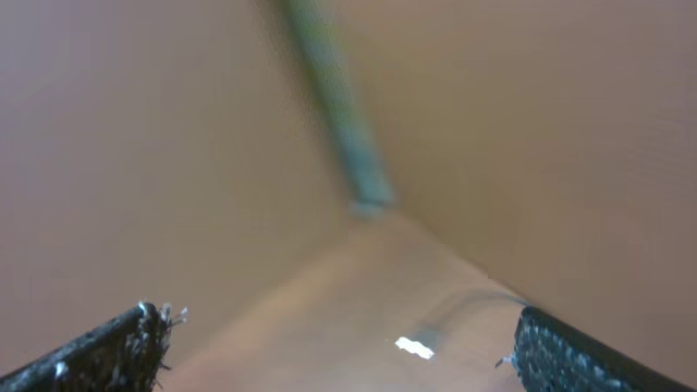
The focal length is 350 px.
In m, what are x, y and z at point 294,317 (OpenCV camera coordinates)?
(-0.083, 0.201, 0.575)

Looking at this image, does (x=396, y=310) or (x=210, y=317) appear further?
(x=210, y=317)

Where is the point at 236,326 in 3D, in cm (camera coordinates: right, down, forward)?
(-18.6, 22.6, 60.2)

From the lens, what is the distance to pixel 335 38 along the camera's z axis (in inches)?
18.10

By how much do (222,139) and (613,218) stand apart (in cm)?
44.8

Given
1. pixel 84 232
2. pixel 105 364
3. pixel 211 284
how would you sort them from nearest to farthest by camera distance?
pixel 105 364
pixel 84 232
pixel 211 284

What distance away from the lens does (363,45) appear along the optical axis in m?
0.42

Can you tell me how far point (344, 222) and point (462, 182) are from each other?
300 mm

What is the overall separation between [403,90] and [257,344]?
0.44m

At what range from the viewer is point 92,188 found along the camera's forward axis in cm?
42.2

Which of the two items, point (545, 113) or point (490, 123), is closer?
point (545, 113)

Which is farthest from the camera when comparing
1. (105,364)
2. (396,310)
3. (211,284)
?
(211,284)

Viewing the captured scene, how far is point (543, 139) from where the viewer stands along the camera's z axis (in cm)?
29.5

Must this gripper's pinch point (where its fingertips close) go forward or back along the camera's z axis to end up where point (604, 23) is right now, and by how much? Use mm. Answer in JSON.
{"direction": "forward", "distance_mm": 113}

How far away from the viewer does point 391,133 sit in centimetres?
50.1

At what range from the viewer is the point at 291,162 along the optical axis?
564mm

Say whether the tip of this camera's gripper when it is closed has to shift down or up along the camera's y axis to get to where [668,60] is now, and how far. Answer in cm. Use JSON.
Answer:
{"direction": "up", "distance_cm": 10.9}

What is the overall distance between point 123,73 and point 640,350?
0.63m

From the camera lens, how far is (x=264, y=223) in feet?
1.90

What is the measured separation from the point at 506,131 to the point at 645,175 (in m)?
0.11

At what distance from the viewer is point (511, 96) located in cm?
29.3

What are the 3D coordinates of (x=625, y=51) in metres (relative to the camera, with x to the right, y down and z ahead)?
(0.166, -0.085, 0.207)

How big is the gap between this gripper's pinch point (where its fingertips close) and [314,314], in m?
0.50

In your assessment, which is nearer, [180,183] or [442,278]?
[180,183]

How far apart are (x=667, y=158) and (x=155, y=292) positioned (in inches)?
23.49

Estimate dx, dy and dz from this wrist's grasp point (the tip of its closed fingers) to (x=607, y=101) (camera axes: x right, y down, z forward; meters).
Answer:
(0.175, -0.097, 0.139)

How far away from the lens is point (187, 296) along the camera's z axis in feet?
1.82
